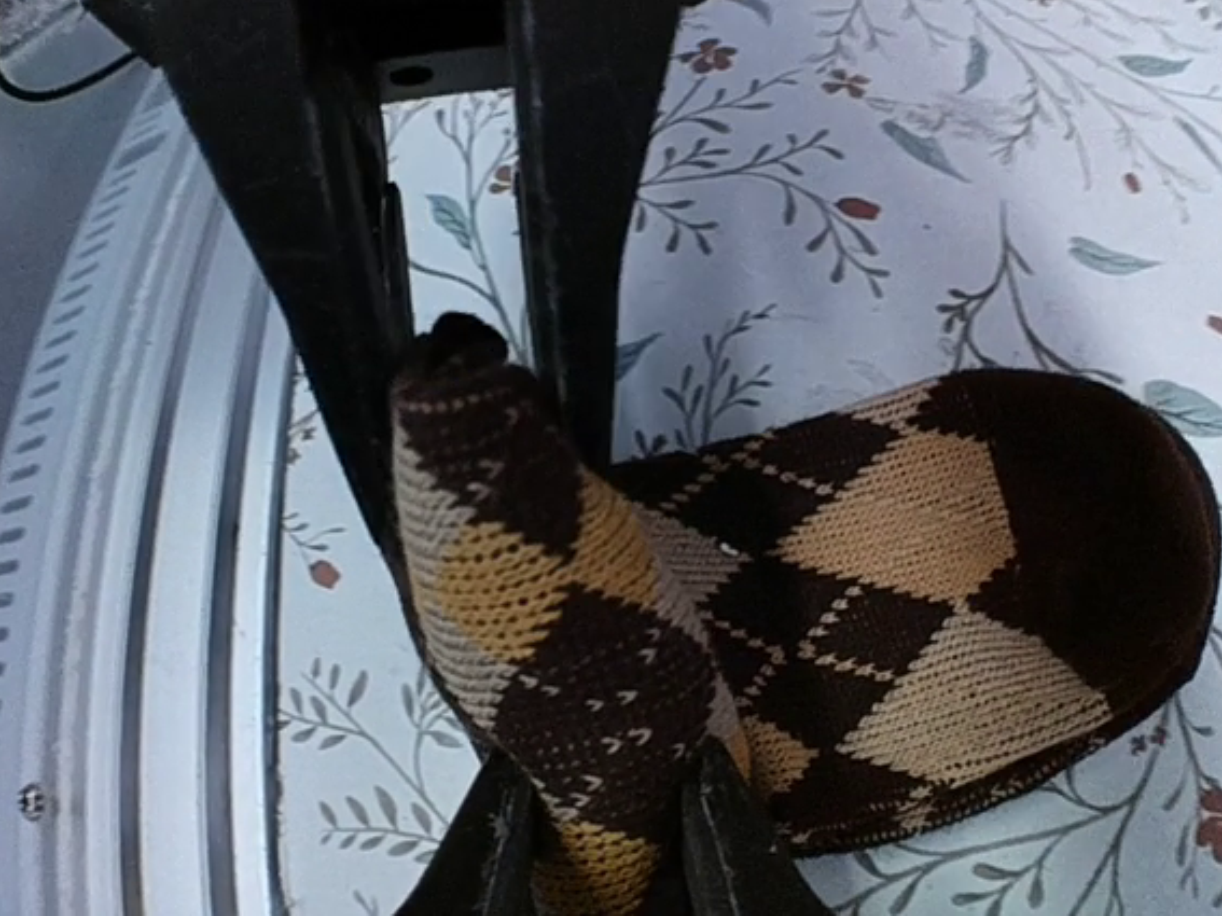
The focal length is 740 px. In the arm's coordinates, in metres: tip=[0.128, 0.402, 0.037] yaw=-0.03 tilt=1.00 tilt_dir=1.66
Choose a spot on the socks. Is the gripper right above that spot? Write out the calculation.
Socks: at (617, 636)
Where the gripper would land: (641, 774)
Gap right in the picture ~ 0.007 m (as if seen from straight overhead; perspective puts the point's pixel left of the landing spot)
Gap up in the picture ~ 0.012 m
Picture right, in the arm's axes = (cos(yaw), sin(yaw)) = (cos(-0.03), sin(-0.03)) = (1.000, -0.030)
Picture up, in the arm's axes = (-sin(yaw), cos(yaw)) = (0.030, 1.000)
Move = gap right * picture right + gap up * picture up = 0.007 * (1.000, -0.030) + 0.012 * (0.030, 1.000) = (0.007, 0.012) m
Target = tip + move = (0.128, 0.402) + (0.007, 0.012) = (0.135, 0.414) m
Distance to move = sqrt(0.007**2 + 0.012**2) = 0.014 m
Lined up (within 0.02 m)? 0.014 < 0.02, so yes
